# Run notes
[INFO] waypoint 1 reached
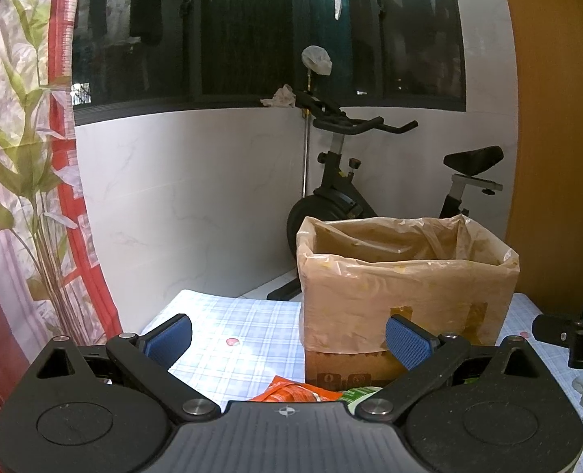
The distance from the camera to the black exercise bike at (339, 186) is 1.37 m.
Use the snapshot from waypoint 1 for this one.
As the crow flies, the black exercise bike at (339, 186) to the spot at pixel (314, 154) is 0.43 m.
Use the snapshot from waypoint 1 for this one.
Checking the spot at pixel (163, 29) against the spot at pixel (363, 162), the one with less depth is the spot at pixel (163, 29).
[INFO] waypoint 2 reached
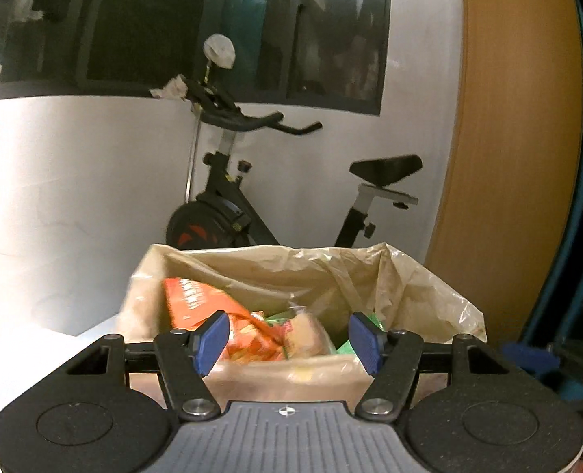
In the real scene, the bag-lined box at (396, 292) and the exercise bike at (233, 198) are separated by 0.92 m, point to point.
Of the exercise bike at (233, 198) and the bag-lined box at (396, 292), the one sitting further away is the exercise bike.
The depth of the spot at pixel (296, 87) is 1.33 m.
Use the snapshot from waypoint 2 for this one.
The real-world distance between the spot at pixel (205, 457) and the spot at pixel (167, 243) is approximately 1.46 m.
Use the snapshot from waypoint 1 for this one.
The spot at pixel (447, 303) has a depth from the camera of 0.34 m.
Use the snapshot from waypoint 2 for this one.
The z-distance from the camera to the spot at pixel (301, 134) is 1.21 m.
